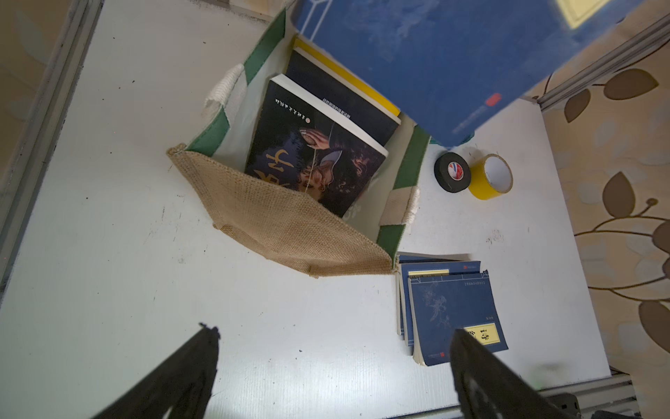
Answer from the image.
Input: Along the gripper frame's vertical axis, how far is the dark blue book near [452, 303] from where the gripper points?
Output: The gripper should go 9.8 inches down.
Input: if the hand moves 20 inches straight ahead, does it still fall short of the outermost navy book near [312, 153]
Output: nope
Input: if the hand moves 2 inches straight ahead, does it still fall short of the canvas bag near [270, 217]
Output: yep
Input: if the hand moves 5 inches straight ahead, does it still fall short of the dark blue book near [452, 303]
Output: yep
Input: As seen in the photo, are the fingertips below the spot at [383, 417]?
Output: Nope.
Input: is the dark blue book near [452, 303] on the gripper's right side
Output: yep
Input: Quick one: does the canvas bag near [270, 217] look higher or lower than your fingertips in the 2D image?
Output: The canvas bag near [270, 217] is higher in the 2D image.
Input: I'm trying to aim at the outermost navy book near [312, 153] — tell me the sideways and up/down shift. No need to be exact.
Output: Move 1 inch left and 1 inch up.
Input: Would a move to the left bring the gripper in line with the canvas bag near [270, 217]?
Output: yep
